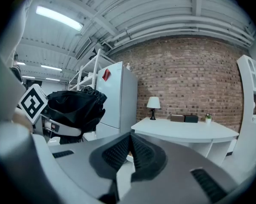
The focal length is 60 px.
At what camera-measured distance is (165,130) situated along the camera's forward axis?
1.952ft

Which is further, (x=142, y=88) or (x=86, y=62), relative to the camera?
(x=86, y=62)

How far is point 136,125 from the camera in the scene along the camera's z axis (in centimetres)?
73.3

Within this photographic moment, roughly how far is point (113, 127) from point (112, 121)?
7.9cm

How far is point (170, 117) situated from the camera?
2.771 feet

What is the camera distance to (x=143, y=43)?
1234 millimetres

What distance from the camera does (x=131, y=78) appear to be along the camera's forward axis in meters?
0.987

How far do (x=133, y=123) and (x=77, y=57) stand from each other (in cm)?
301.6

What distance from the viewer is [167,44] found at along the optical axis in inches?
36.87

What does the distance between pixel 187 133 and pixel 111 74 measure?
1117 mm

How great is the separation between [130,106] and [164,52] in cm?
127.4

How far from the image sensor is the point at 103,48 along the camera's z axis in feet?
5.184

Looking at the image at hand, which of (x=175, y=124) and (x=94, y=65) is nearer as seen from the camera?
(x=175, y=124)

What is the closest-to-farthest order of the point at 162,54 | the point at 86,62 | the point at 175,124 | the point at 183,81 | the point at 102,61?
the point at 175,124, the point at 183,81, the point at 162,54, the point at 102,61, the point at 86,62

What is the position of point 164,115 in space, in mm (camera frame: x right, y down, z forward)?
(624, 232, 1006)

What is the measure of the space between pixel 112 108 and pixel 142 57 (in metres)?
1.282

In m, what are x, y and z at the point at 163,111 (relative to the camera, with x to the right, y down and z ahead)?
(0.611, 0.166, 1.017)

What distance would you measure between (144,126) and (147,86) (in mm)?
773

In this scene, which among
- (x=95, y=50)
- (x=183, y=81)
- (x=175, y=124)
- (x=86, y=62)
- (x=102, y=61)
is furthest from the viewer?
(x=86, y=62)

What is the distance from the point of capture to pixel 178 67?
2.829 feet

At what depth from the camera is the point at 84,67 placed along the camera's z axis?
1.386 m

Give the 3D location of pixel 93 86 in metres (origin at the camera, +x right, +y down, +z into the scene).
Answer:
(-0.581, -0.247, 0.997)

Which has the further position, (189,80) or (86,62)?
(86,62)
